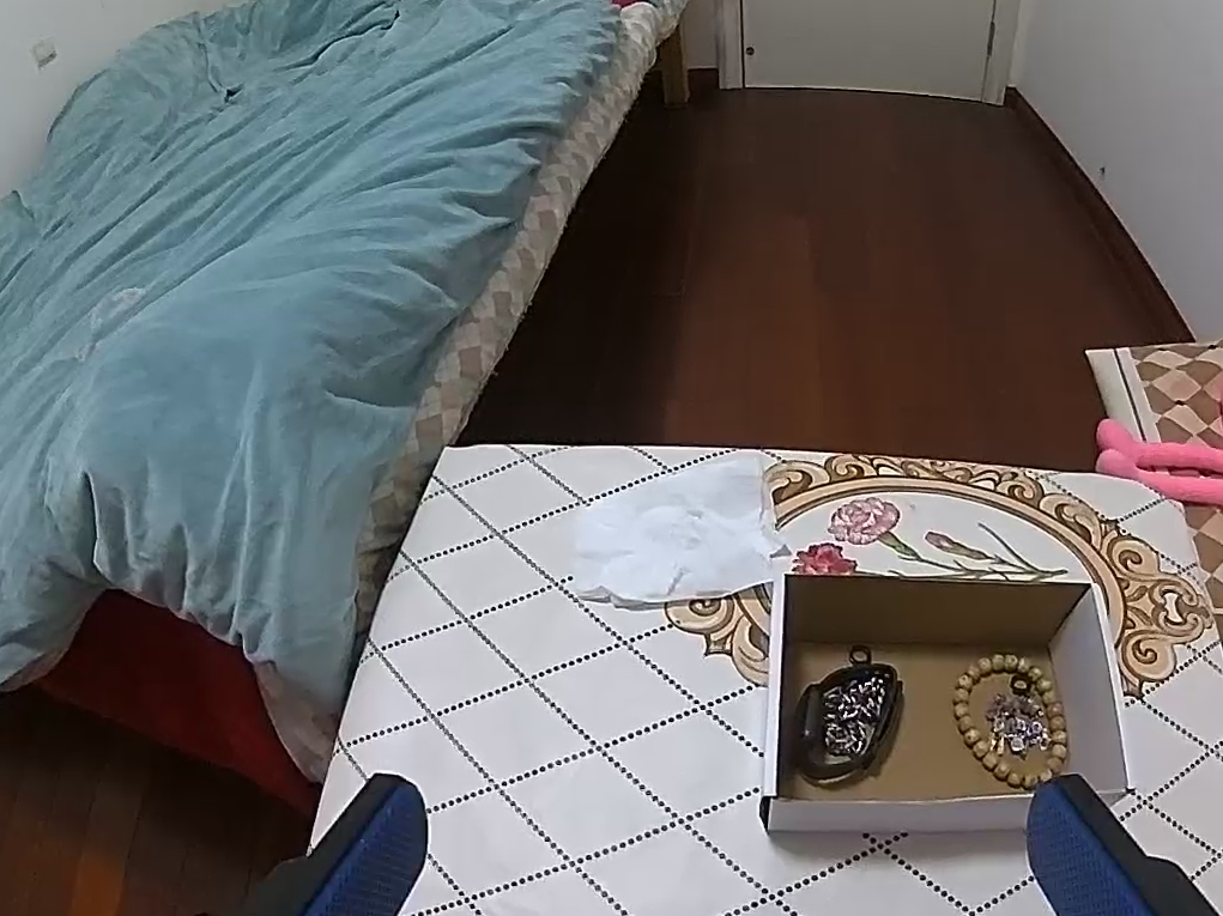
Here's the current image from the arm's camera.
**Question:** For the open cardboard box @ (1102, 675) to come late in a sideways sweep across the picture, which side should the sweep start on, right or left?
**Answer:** left

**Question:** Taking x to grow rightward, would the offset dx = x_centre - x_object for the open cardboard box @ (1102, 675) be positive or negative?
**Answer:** negative

